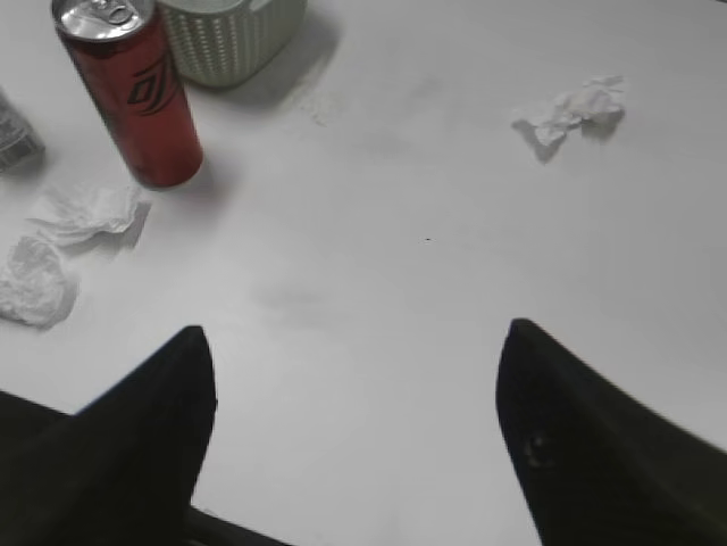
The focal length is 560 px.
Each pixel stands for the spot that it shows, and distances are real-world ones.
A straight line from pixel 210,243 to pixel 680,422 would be 0.344 meters long.
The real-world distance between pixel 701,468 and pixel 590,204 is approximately 0.405 meters.
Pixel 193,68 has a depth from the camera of 0.437 meters.
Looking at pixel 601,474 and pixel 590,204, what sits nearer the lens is pixel 601,474.
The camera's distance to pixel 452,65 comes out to 0.501 meters.
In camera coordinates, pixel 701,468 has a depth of 0.068 meters.
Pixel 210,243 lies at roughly 0.403 meters from the camera.
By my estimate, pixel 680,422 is 0.373 meters from the camera.
